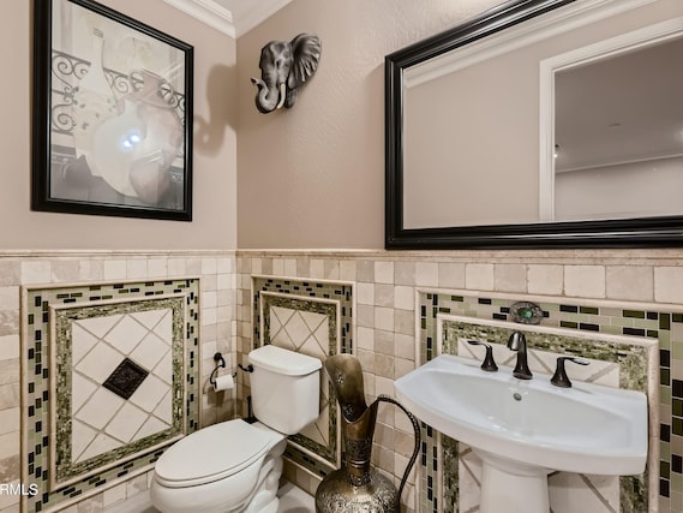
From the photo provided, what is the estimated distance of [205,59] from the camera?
1920 mm

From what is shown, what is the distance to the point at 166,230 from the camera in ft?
5.76

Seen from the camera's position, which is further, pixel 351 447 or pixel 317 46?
pixel 317 46

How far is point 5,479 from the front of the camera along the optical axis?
1278 mm

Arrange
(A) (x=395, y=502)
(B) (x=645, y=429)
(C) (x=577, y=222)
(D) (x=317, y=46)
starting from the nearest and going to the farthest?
(B) (x=645, y=429), (C) (x=577, y=222), (A) (x=395, y=502), (D) (x=317, y=46)

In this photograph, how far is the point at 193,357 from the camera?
6.11 ft

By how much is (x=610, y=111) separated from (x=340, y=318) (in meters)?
1.17

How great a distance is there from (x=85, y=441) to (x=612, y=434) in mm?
1909

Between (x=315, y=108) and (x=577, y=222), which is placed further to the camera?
(x=315, y=108)

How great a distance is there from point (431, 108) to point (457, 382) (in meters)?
0.99

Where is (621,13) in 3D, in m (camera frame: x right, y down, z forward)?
(0.76, -0.66, 0.95)

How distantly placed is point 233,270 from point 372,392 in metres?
1.10

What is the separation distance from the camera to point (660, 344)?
35.6 inches

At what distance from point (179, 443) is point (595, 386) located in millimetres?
1532

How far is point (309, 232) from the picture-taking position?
1.69 meters

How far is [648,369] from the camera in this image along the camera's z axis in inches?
36.1

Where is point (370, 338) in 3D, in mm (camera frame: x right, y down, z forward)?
(120, 344, 1451)

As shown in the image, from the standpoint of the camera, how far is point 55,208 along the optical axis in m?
1.39

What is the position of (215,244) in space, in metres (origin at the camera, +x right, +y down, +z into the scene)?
(-0.73, -0.07, 1.98)

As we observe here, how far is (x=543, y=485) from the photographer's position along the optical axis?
0.92 metres

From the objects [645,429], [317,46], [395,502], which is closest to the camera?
[645,429]

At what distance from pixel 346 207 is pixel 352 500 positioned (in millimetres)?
1148

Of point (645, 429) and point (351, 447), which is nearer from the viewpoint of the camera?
point (645, 429)
